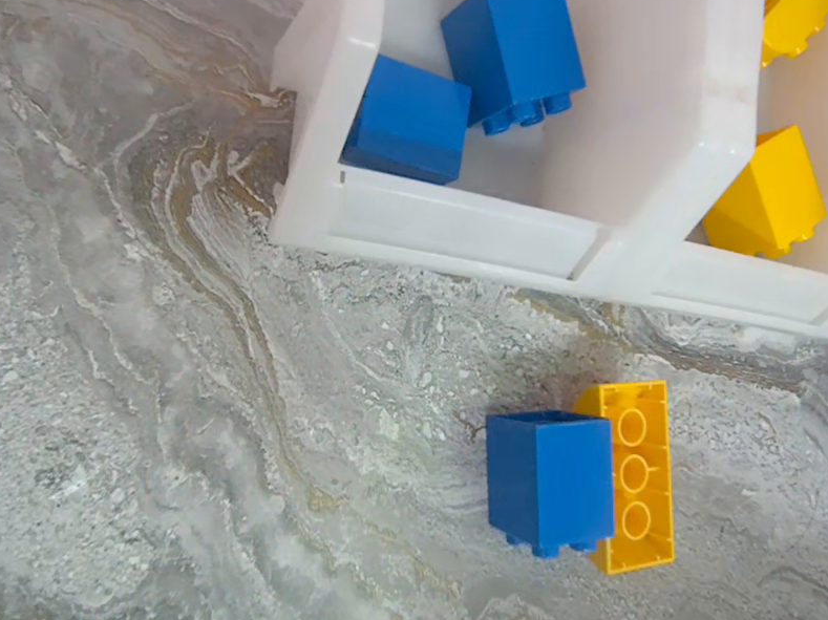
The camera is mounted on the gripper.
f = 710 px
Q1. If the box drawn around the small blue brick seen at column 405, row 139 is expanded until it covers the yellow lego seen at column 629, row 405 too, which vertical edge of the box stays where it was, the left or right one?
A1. left

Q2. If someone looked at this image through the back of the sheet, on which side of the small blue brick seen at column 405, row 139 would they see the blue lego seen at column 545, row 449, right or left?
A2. left

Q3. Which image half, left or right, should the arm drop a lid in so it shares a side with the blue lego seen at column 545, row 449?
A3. right

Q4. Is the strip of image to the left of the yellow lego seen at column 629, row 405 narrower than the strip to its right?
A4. no

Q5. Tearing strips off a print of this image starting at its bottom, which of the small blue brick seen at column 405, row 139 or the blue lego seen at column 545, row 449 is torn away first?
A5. the blue lego

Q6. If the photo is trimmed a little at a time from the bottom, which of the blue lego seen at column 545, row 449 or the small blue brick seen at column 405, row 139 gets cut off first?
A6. the blue lego

